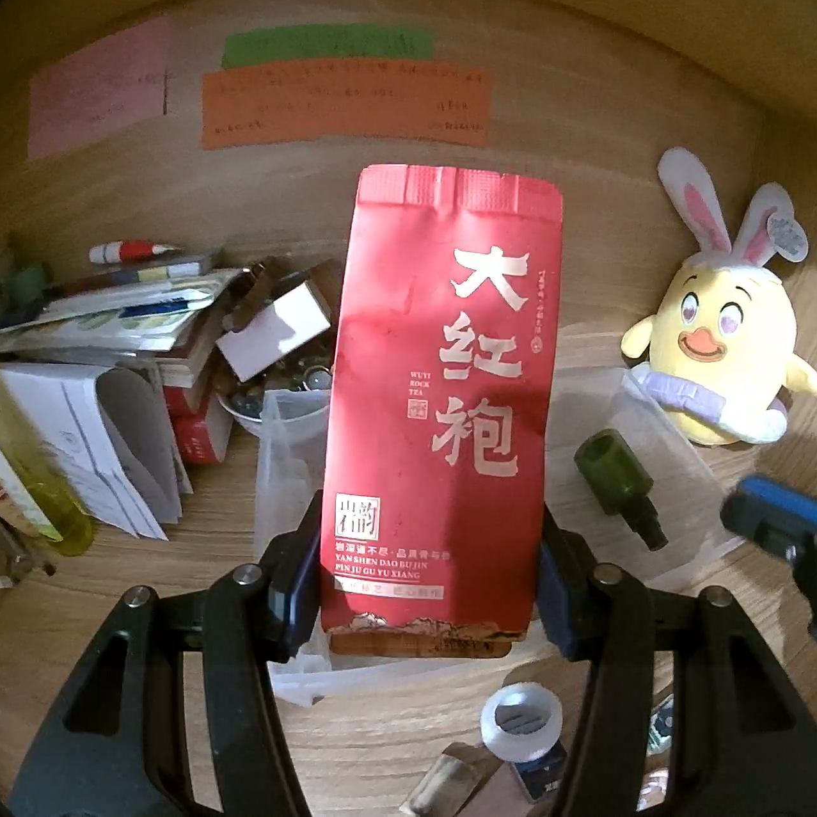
How wide is the red packet at column 452, row 281, so I know how far to open the claw in mm? Just the number.
52

Give me the depth of the red packet at column 452, row 281. Answer in mm. Just the number.
91

From the camera's point of view, which is nearer: the white tape roll at column 523, row 717 or the dark green bottle at column 615, row 475?
white tape roll

